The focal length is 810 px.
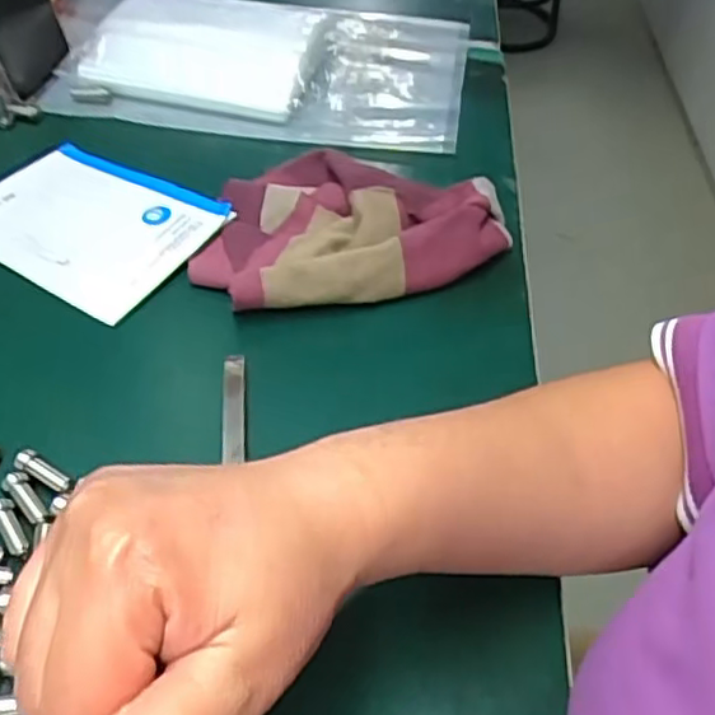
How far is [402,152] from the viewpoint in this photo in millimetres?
546

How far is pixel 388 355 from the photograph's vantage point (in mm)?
421

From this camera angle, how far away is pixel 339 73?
0.594m

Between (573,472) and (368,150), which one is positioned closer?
(573,472)

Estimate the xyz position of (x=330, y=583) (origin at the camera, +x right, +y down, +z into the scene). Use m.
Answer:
(-0.007, 0.061, 0.222)

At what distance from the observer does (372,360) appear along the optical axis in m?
0.420

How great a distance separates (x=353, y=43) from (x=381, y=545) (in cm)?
48.9

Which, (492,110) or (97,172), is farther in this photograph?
(492,110)

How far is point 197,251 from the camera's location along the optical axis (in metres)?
0.457

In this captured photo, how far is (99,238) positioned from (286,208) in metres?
0.109

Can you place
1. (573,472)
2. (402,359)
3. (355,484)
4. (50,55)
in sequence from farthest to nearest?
(50,55)
(402,359)
(573,472)
(355,484)

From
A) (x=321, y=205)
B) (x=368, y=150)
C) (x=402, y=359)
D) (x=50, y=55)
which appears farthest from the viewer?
(x=50, y=55)

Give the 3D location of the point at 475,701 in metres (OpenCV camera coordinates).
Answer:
(0.043, 0.126, 0.298)

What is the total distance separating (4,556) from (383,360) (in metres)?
0.197

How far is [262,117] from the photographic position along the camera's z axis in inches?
22.15

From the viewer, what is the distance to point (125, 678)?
0.615 feet

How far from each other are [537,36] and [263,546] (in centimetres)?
259.1

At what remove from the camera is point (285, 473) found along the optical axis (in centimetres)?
24.6

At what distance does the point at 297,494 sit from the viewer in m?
0.233

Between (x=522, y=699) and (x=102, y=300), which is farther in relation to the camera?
(x=102, y=300)

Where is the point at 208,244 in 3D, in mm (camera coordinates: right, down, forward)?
(-85, -64, 461)

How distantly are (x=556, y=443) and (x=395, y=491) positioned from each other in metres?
0.074

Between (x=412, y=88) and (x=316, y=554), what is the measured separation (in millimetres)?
465
